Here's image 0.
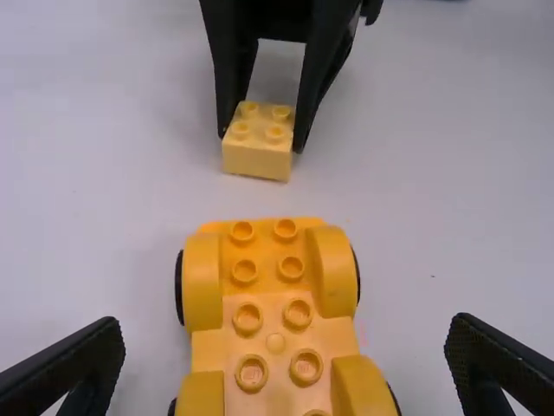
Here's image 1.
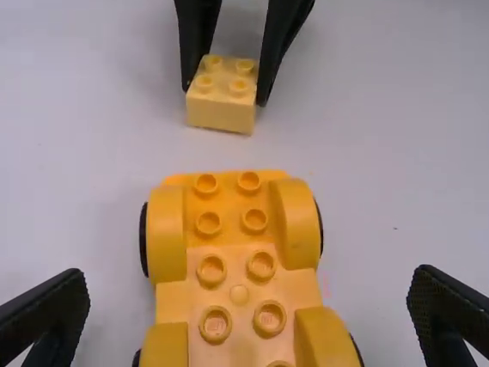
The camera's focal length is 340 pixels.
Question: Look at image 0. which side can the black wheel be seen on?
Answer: left

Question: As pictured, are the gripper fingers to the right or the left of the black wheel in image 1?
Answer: right

